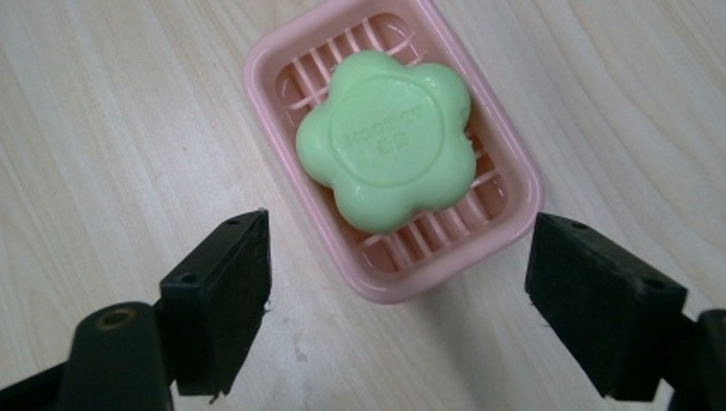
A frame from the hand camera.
- nearest pick (the point at (x=17, y=175), the point at (x=488, y=372)): the point at (x=488, y=372)
- nearest pick (the point at (x=336, y=129), the point at (x=531, y=89)): the point at (x=336, y=129)
- direct distance the point at (x=276, y=290)–the point at (x=531, y=89): 0.152 metres
- the point at (x=184, y=192) depth value: 0.184 metres
- the point at (x=276, y=290) camera depth: 0.176 metres
- the point at (x=184, y=192) ↔ the point at (x=336, y=129) distance: 0.101 metres
- the point at (x=110, y=53) observed depth: 0.196 metres
